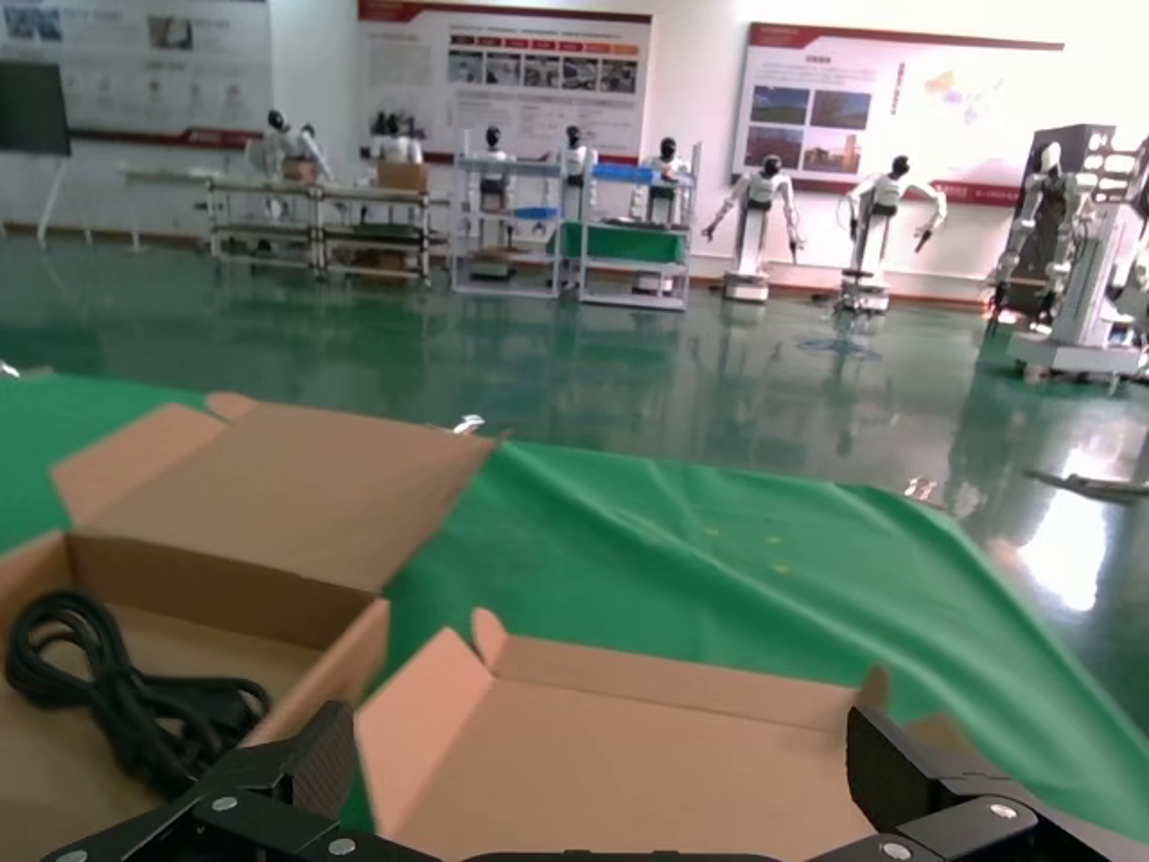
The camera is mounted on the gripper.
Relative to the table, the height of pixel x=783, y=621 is 0 inches.
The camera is 12 inches above the table.
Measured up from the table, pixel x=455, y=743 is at 1 inch.
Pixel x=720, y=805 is 1 inch above the table.
